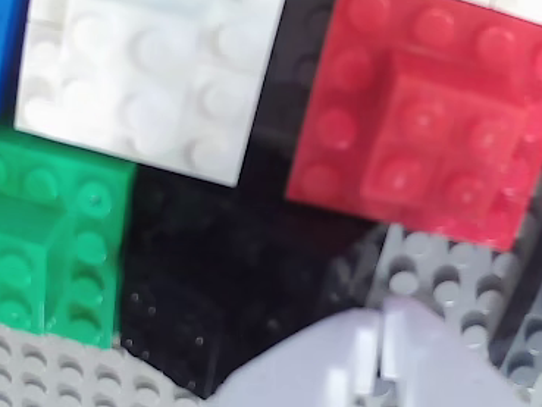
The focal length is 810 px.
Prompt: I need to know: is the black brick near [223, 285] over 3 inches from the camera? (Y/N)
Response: Y

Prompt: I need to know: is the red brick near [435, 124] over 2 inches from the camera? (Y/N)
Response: Y

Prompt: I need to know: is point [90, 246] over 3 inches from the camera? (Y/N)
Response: Y

